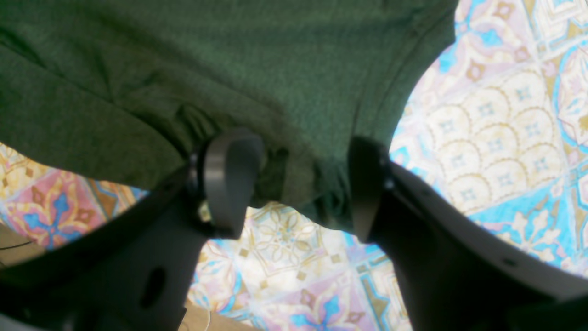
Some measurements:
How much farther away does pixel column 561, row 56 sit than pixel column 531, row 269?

Close to 0.130 m.

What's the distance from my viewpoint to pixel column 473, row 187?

0.196 m or so.

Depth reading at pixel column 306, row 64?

About 0.183 m.

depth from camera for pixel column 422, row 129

I'd say 0.190 m.

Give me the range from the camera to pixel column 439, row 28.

0.176 m from the camera.

